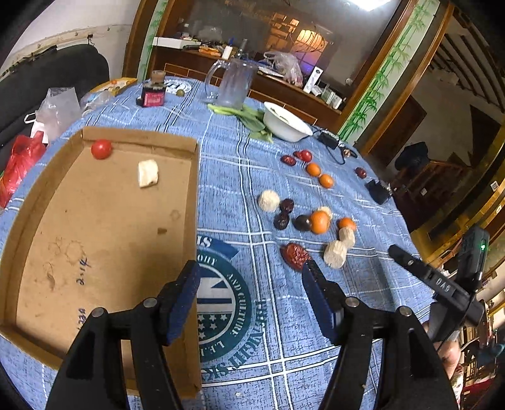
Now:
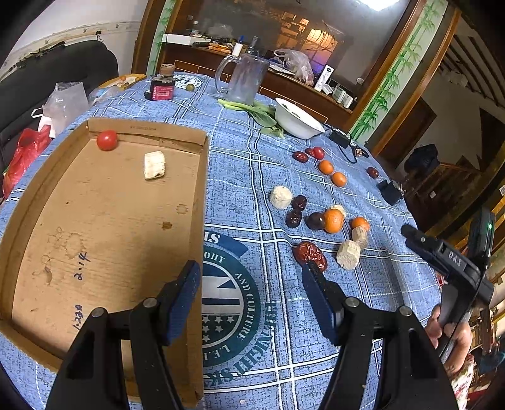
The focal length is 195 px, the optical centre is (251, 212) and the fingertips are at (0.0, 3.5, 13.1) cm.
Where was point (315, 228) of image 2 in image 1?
[302, 229]
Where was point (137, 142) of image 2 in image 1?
[130, 150]
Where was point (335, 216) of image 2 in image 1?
[321, 218]
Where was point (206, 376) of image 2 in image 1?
[204, 371]
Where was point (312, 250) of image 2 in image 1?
[299, 251]
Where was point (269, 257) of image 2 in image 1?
[258, 258]
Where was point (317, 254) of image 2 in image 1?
[304, 255]
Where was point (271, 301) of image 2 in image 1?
[262, 300]
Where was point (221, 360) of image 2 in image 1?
[217, 355]
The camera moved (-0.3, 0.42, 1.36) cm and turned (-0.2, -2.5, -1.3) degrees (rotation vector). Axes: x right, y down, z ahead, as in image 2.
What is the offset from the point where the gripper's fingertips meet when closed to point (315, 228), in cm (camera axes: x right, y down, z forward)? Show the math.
In image 1: (302, 229)
Lens distortion: small
With the camera's turn undone = (302, 229) rotated by (0.2, 2.5, 1.3) degrees = (311, 230)
Disparity in x = 311 - 315 = -4 px, too small to triangulate
Depth: about 26.0 cm
Right of the camera: about 8.9 cm
Down from the camera: about 2.2 cm
Offset = (right, down, depth) - fingertips = (8.9, 2.2, 26.0) - (0.0, 3.5, 13.1) = (8.9, -1.3, 12.9) cm
Would closing now pinch that exact spot? no
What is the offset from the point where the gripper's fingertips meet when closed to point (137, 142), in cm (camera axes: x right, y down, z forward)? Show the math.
In image 1: (130, 150)
Lens distortion: too large to triangulate
Depth: about 24.3 cm
Right of the camera: about -17.2 cm
Down from the camera: about -10.6 cm
Offset = (right, down, depth) - fingertips = (-17.2, -10.6, 24.3) - (0.0, 3.5, 13.1) = (-17.2, -14.1, 11.2) cm
Would closing now pinch that exact spot? no
